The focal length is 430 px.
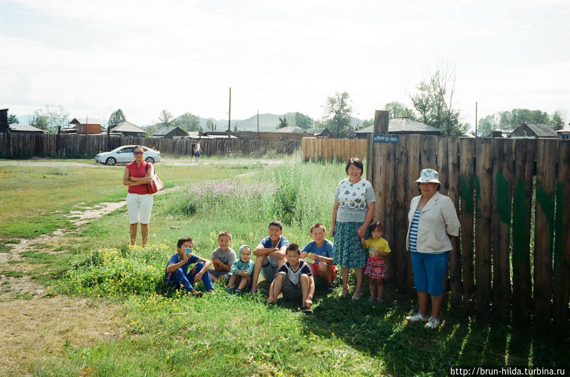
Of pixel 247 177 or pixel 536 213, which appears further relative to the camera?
pixel 247 177

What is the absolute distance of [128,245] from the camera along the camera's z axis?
7285 mm

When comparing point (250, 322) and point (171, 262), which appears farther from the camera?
point (171, 262)

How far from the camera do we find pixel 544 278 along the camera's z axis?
4.31 m

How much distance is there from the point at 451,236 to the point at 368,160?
5.44 feet

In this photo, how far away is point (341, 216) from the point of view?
5.51 m

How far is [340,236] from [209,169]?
18.7 m

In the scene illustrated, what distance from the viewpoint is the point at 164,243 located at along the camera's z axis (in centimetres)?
756

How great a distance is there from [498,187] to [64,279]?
5.58 metres

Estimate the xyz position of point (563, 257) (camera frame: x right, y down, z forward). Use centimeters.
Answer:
(274, 68, 423)

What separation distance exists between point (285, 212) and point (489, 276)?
205 inches

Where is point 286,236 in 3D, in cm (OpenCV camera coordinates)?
(3, 85, 750)

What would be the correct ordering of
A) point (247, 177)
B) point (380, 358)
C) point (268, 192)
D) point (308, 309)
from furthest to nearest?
1. point (247, 177)
2. point (268, 192)
3. point (308, 309)
4. point (380, 358)

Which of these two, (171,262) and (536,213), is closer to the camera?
(536,213)

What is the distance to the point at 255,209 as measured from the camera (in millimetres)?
9461

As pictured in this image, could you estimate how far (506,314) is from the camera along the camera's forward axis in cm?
459

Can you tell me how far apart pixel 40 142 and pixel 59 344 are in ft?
112

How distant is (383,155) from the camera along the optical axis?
19.0 feet

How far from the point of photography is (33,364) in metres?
3.52

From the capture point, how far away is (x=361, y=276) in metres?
5.43

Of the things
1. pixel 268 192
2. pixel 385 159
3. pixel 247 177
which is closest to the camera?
pixel 385 159

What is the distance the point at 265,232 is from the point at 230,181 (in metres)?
4.46

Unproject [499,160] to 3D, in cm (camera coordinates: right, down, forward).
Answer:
(231, -30, 462)
